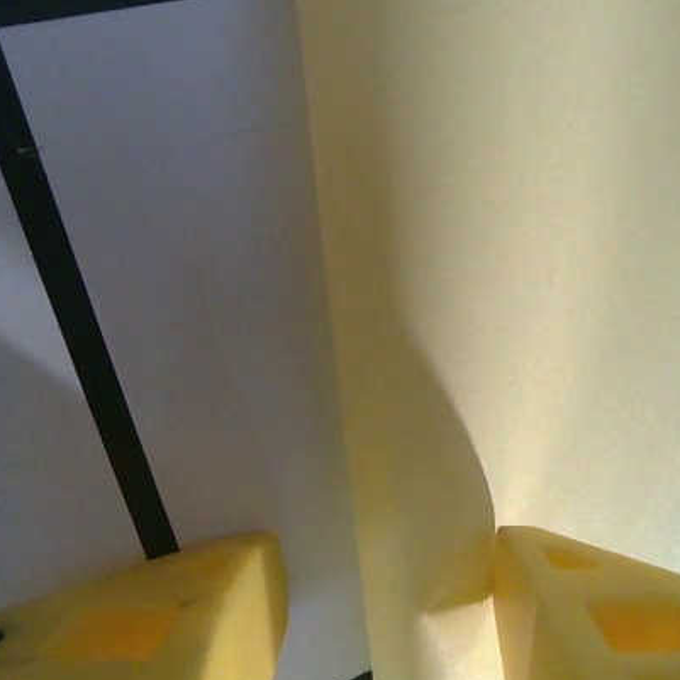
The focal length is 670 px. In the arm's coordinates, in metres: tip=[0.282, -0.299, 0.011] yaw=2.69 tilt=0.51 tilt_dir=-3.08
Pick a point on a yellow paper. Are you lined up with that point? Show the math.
Yellow paper: at (560, 89)
Where the gripper would land: (374, 550)
Error right in the picture ≈ 0.028 m
Error up in the picture ≈ 0.064 m
Picture right, in the arm's axes = (cos(yaw), sin(yaw)) = (cos(2.69), sin(2.69)) = (-0.900, 0.436)
Picture up, in the arm's axes = (-sin(yaw), cos(yaw)) = (-0.436, -0.900)
Move = error right × picture right + error up × picture up = 0.028 × (-0.900, 0.436) + 0.064 × (-0.436, -0.900) = (-0.053, -0.045) m
New position = tip + move = (0.282, -0.299) + (-0.053, -0.045) = (0.229, -0.344) m
Length of the move = √((-0.053)² + (-0.045)²) = 0.070 m
Lined up (within 0.02 m)? 0.070 ≥ 0.02, so no
